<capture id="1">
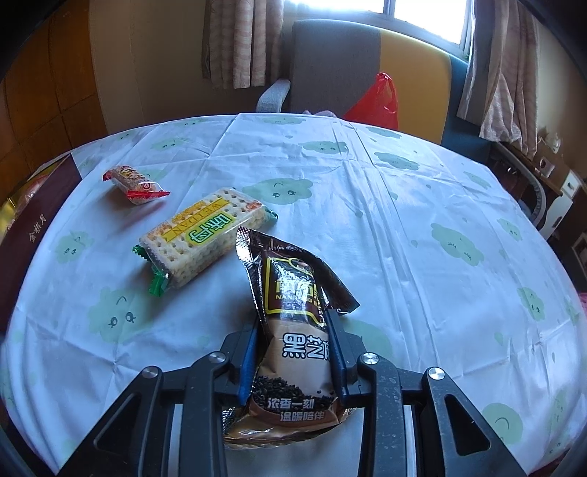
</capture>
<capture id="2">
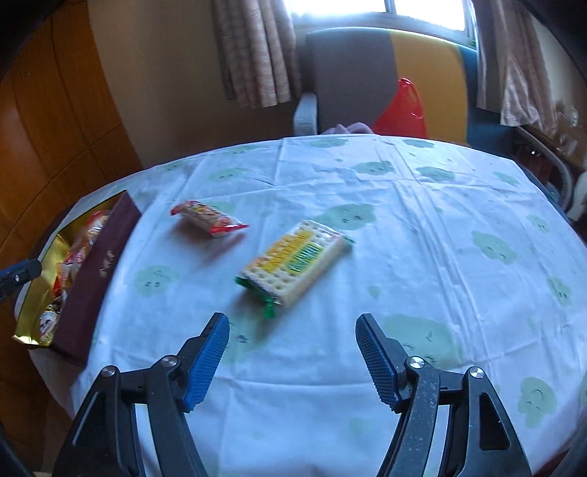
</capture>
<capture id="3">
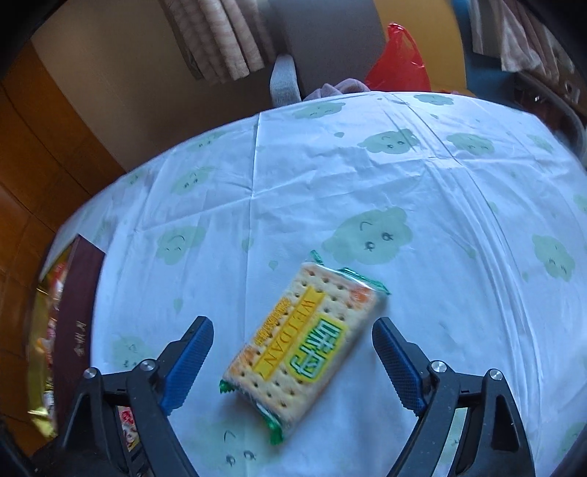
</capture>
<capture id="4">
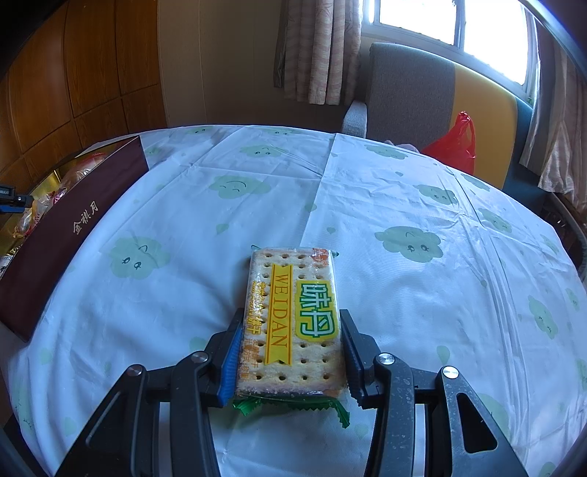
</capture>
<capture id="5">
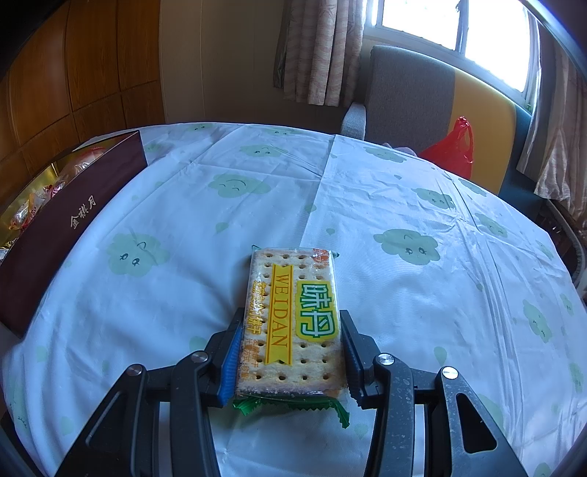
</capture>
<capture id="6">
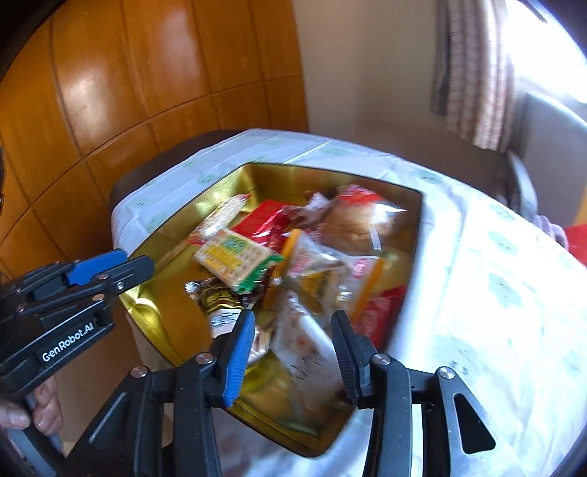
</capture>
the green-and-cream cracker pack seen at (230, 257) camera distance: 21.1 cm
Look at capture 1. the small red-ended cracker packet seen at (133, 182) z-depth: 17.8 cm
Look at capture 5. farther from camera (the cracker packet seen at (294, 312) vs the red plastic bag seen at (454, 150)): The red plastic bag
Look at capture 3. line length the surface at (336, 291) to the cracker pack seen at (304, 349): 3.6 cm
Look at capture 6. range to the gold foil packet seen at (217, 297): 18.8 cm
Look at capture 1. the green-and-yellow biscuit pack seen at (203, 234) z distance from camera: 14.4 cm
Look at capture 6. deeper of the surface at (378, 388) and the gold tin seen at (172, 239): The gold tin seen at (172, 239)
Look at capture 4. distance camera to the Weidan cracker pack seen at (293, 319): 10.5 cm
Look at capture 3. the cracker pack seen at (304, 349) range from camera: 11.1 cm
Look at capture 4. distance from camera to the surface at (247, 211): 19.4 cm
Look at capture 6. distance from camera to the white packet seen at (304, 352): 14.9 cm
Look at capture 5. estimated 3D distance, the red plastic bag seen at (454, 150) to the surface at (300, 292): 63.5 cm
